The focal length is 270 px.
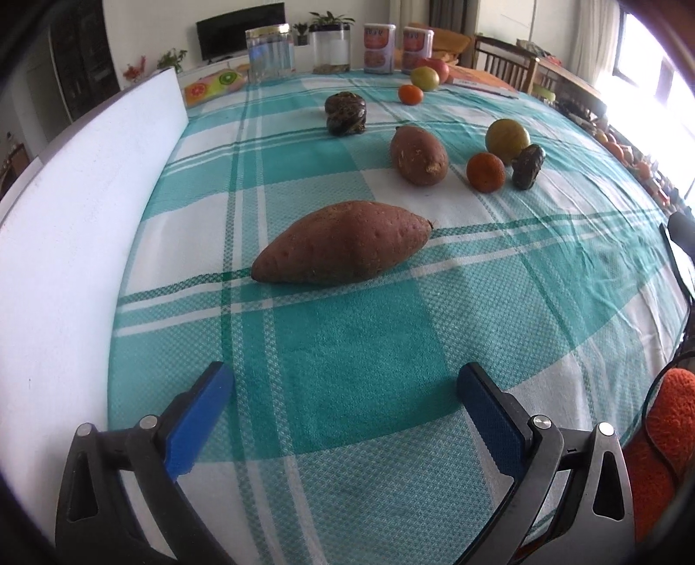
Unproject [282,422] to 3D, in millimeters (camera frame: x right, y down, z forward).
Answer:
(-25, 55, 98)

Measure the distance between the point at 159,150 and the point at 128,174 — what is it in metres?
0.08

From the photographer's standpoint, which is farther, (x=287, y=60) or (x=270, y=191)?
(x=287, y=60)

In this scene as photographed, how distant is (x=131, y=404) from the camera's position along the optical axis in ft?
0.31

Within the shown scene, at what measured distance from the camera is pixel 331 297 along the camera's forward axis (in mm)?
131

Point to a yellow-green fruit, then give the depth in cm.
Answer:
(507, 138), 18.8 cm

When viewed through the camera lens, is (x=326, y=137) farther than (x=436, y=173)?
Yes

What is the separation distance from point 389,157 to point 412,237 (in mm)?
122

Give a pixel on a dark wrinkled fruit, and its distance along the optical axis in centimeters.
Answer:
(527, 166), 17.0 centimeters

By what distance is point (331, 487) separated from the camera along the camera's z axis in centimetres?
8.4

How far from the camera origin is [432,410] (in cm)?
10.0

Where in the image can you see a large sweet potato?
(342, 248)

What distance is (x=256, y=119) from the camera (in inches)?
10.57

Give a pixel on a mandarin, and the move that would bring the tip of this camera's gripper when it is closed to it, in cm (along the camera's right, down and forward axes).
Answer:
(486, 171), offset (10.6, -12.1, 3.5)

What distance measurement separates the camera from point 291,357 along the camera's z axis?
4.49 inches

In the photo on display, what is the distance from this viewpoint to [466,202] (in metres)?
0.17

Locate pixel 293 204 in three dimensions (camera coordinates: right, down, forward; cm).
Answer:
(-3.4, -5.6, 17.1)

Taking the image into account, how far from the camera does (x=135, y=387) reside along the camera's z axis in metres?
0.10

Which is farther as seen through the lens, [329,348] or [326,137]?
[326,137]

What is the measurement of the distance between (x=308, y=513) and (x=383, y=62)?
0.63 m

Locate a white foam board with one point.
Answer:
(78,243)

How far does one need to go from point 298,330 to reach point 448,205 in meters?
0.13
